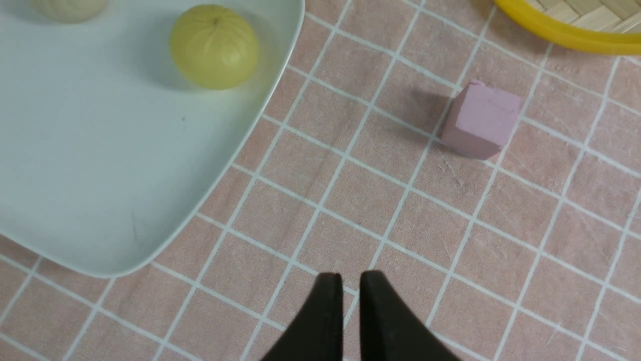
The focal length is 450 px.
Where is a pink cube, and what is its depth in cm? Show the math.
Pixel: (482, 119)
Endpoints: (468, 154), (493, 88)
Apparent size = √((493 - 468)² + (154 - 88)²) = 71 px
Physical size ≈ 4.6 cm
Distance = focal length × physical size / apparent size = 450 × 4.6 / 71 = 29.2 cm
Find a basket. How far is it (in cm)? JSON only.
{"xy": [588, 25], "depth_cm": 32.1}
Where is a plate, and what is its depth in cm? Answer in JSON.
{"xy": [123, 139], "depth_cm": 31.1}
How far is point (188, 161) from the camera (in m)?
0.31
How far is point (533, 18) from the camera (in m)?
0.32
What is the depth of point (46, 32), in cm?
32.3
